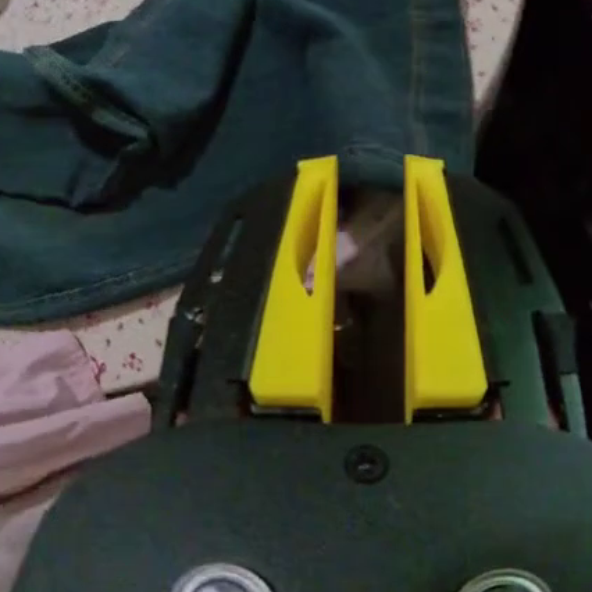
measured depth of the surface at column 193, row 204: 13.5 in
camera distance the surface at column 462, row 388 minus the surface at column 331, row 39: -9.0 in
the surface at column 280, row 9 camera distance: 11.9 in
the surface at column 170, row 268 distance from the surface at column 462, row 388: 12.2 in
